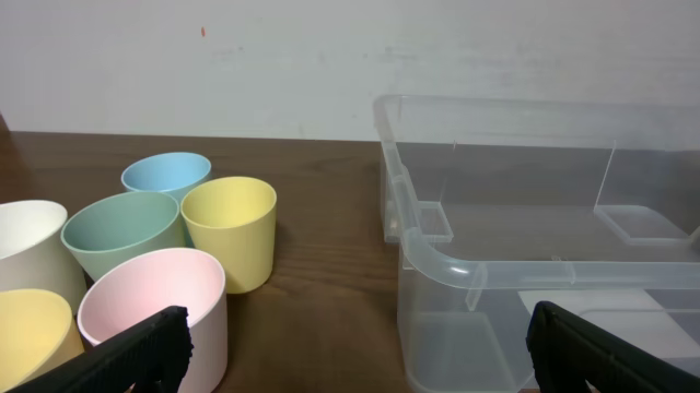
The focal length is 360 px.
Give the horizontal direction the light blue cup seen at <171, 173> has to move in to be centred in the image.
right
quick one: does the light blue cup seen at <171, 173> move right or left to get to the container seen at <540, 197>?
right
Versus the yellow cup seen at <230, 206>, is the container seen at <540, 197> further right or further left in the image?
right
